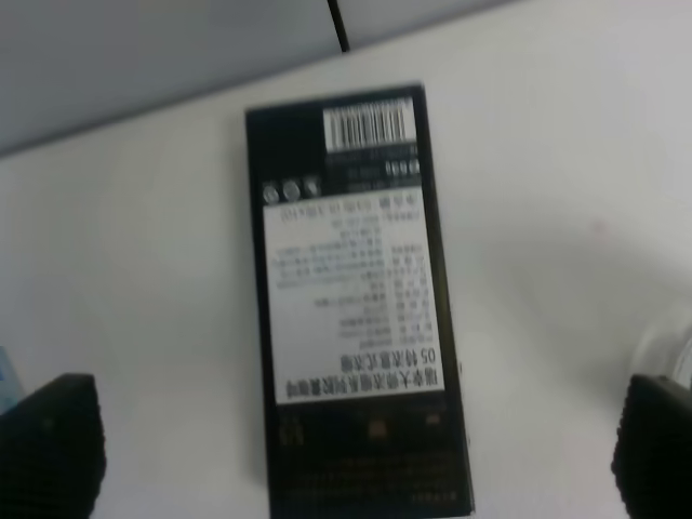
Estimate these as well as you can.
- range to the box at pixel (351, 314) from gripper tips: 9.8cm.
